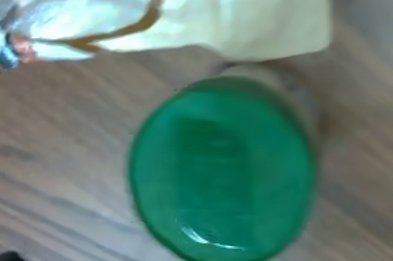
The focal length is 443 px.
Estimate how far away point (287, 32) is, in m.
0.204
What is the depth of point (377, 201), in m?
0.231
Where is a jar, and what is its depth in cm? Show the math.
Position in the image: (223, 189)
Endpoints: (174, 95), (277, 254)
Apparent span = sqrt((277 - 174)^2 + (254 - 95)^2) = 189 px
True span ≈ 6.4 cm
Depth = focal length * true span / apparent span = 443 * 6.4 / 189 = 15.0 cm
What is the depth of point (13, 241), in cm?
27.0
